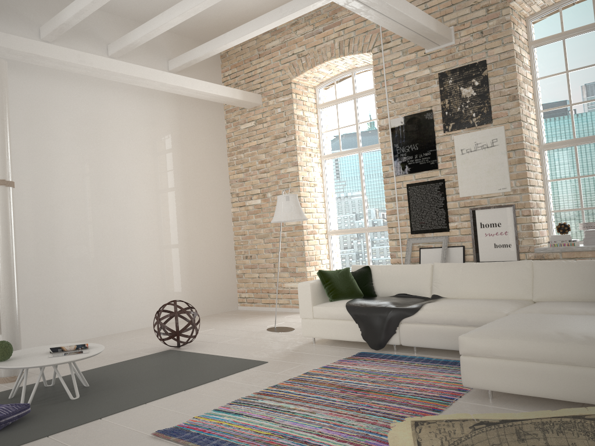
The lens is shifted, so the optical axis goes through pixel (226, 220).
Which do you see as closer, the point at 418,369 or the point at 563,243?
the point at 418,369

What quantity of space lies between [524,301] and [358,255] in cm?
363

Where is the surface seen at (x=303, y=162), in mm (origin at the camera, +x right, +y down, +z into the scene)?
(1254, -930, 8379)

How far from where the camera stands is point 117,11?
25.7 feet

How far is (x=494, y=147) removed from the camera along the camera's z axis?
619cm

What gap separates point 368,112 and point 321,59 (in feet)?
3.68

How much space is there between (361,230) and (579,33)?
375cm

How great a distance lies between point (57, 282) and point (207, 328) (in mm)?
2132

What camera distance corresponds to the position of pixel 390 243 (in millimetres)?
7174

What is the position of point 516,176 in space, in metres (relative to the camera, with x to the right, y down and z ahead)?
(3.39, -0.51, 6.05)

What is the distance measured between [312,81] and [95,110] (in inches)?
141

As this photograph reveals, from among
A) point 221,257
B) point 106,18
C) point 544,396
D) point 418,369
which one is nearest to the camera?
point 544,396

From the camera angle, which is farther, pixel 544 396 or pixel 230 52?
pixel 230 52

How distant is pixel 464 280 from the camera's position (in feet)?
17.0

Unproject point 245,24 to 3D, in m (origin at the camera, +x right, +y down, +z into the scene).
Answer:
(0.27, -2.77, 7.34)

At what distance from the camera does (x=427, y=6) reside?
22.2 feet

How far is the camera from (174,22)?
6772mm

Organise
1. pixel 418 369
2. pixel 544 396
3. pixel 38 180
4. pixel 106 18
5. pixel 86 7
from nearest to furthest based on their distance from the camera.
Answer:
pixel 544 396 → pixel 418 369 → pixel 86 7 → pixel 38 180 → pixel 106 18

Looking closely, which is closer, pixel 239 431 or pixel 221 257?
pixel 239 431

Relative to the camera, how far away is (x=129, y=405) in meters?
3.79

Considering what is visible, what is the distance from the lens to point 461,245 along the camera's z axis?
6476 millimetres

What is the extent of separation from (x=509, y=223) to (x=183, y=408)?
458cm

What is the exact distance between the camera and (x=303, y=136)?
27.7 ft
